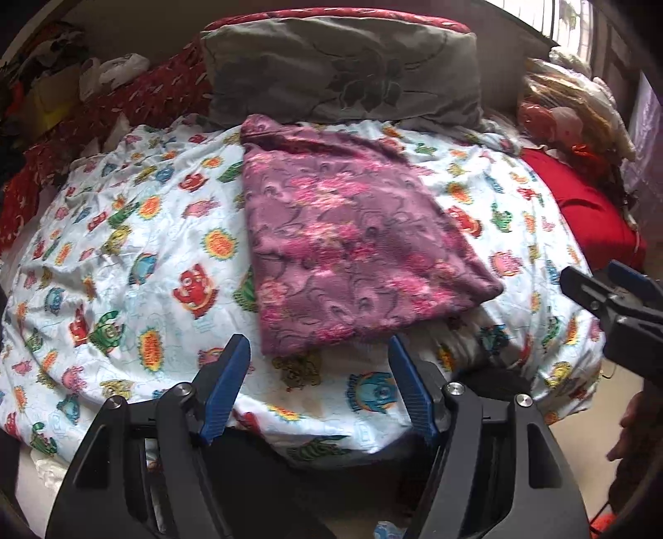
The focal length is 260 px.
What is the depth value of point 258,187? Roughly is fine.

Approx. 26 centimeters

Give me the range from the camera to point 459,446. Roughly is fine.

Approx. 5 centimeters

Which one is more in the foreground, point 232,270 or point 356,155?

Point 232,270

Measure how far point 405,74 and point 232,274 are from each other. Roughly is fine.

Approx. 56 centimeters

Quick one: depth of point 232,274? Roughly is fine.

Approx. 23 centimeters

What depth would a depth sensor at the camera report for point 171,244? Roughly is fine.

Approx. 24 centimeters

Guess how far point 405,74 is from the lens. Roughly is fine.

Approx. 42 centimeters

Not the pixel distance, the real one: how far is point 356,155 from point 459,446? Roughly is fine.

Approx. 35 centimeters

